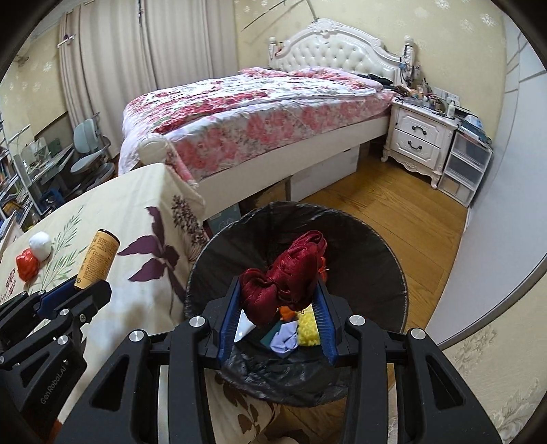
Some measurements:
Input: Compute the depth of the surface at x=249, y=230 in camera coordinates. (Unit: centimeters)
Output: 31.5 centimeters
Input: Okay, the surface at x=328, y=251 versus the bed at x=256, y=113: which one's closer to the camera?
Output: the surface at x=328, y=251
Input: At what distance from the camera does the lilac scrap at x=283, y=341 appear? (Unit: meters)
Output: 0.264 meters
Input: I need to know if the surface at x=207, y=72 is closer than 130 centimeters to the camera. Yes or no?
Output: no
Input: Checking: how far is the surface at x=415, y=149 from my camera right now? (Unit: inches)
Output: 48.9 inches
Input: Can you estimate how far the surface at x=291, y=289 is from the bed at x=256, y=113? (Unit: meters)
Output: 0.720 meters
